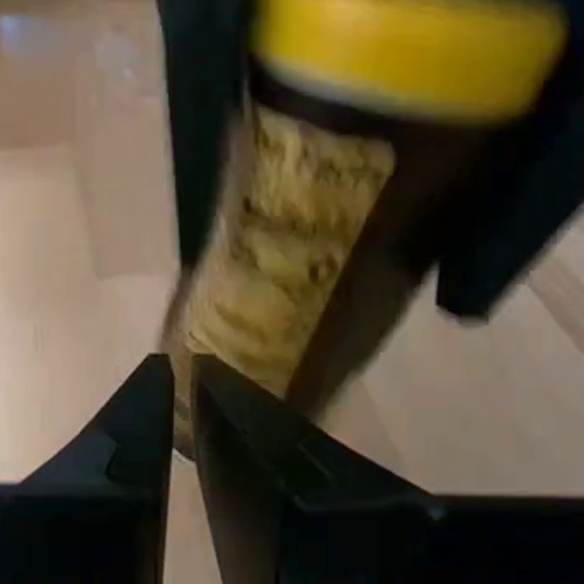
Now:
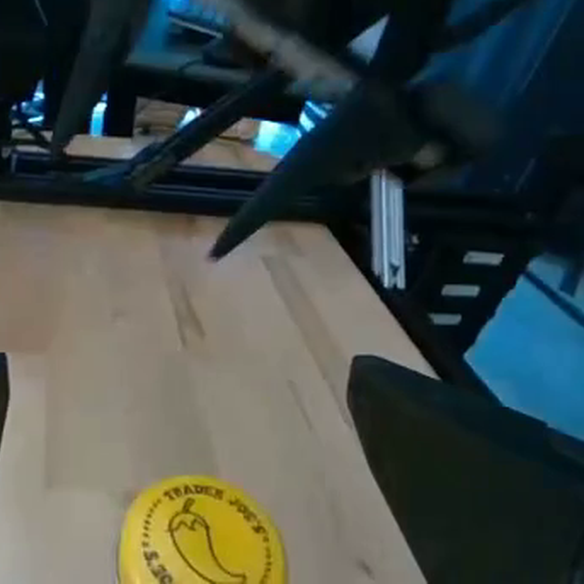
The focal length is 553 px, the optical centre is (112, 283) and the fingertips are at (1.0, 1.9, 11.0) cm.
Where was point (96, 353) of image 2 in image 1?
[126, 136]
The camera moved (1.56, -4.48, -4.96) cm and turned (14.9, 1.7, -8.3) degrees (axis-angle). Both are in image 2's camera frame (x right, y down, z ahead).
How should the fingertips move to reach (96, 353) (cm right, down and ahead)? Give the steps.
Same point in image 1: (126, 136)
Lens distortion: small
Without the rotation = (126, 136) rotated by (-14.9, -1.7, 8.3) degrees = (119, 285)
Shift in y = 285 - 353 = -68 px
Pixels from centre = 285 - 283 = 2 px
Depth = (focal length · move down - pixels from centre · move ahead) / shift = (553 · (-4.48) - 2 · (-4.96)) / (-68) = (-2477.44 - (-9.92)) / (-68) = -2467.52 / (-68) = 36.3 cm
Right of the camera = (x - centre x) · depth / focal length = (96 - 112) · 36.3 / 553 = -1.1 cm
Down from the camera = (y - centre y) · depth / focal length = (353 - 283) · 36.3 / 553 = 4.6 cm
Offset = (right, down, depth) - fingertips = (-1.1, 4.6, 36.3) - (1.0, 1.9, 11.0) = (-2.1, 2.7, 25.3) cm
If I closed now, would that point be between the fingertips? no
